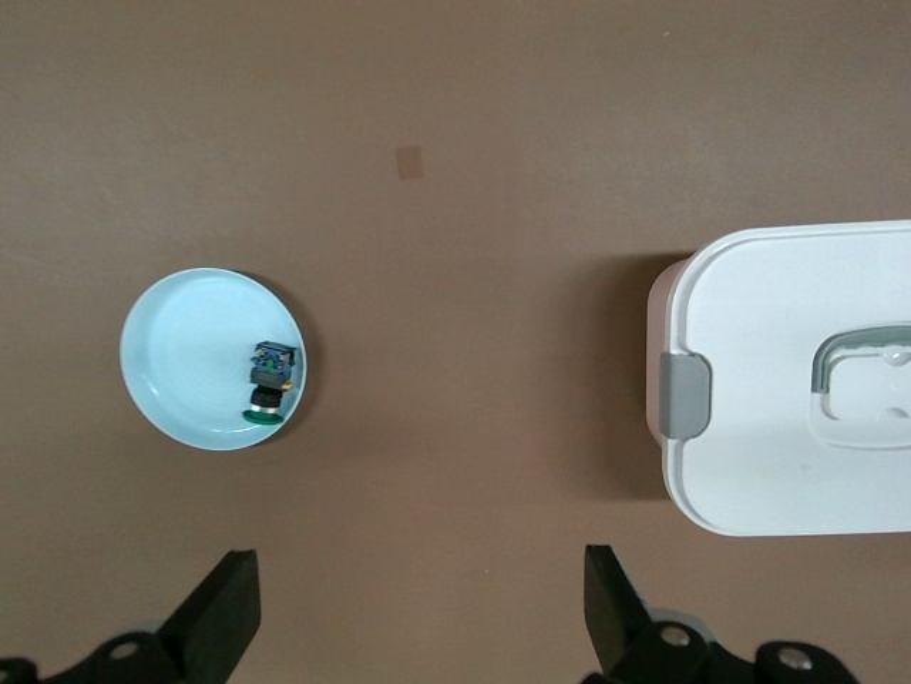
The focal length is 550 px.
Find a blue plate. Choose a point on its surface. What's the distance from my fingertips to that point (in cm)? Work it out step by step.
Where the fingertips would meet: at (425, 557), depth ≈ 16.4 cm
Blue plate: at (185, 356), depth ≈ 55.9 cm
Forward = object depth − fingertip depth = 55.9 − 16.4 = 39.5 cm
Right of the fingertips ≈ -26.9 cm
Down from the fingertips ≈ -5.3 cm
Distance = √(forward² + right² + down²) = √(39.5² + (-26.9)² + (-5.3)²) = 48.1 cm
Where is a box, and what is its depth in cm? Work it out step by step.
Location: (797, 386)
Edges: (779, 228), (779, 535)
Span in pixels = 535 − 228 = 307 px
Physical span ≈ 23.2 cm
Depth = focal length × physical span / span in pixels = 550 × 23.2 / 307 = 41.6 cm
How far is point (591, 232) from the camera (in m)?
0.534
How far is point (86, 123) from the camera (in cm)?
52.3
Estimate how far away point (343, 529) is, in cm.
59.3
